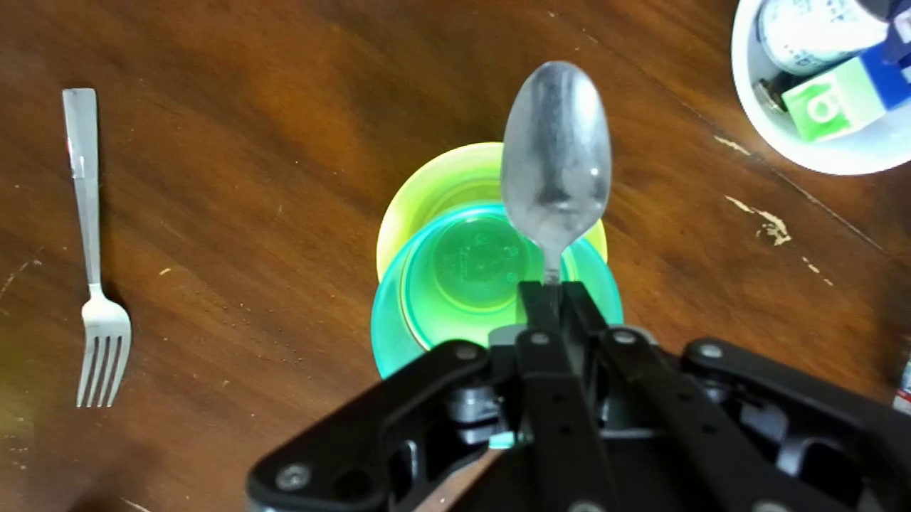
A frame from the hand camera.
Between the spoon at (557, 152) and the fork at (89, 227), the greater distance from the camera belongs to the fork.
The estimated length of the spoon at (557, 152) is 3 in.
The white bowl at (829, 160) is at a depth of 11 in.
